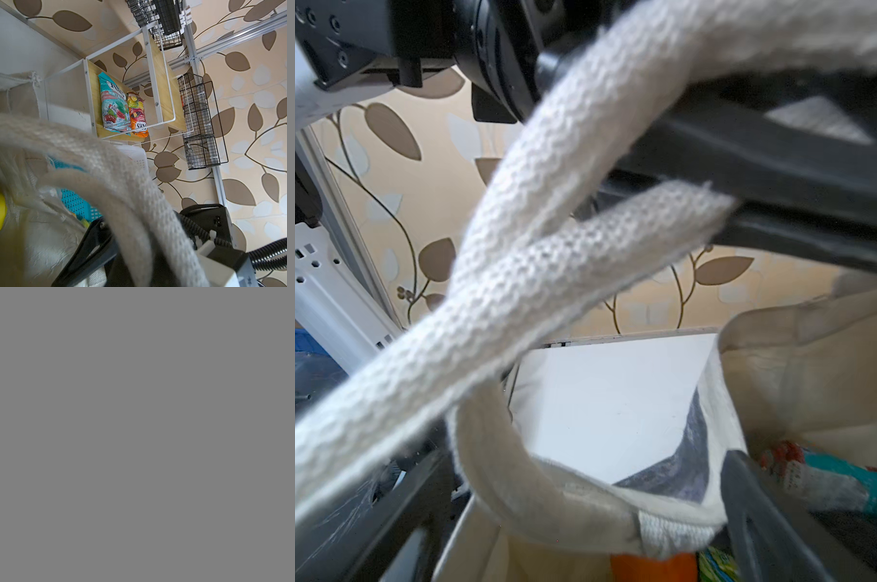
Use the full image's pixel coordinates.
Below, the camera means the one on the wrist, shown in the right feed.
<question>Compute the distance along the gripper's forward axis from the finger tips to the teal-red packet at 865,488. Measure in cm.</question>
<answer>approximately 8.3 centimeters</answer>
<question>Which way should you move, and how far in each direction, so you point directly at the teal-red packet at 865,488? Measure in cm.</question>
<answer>20.2 centimeters to the right, then 14.3 centimeters down</answer>
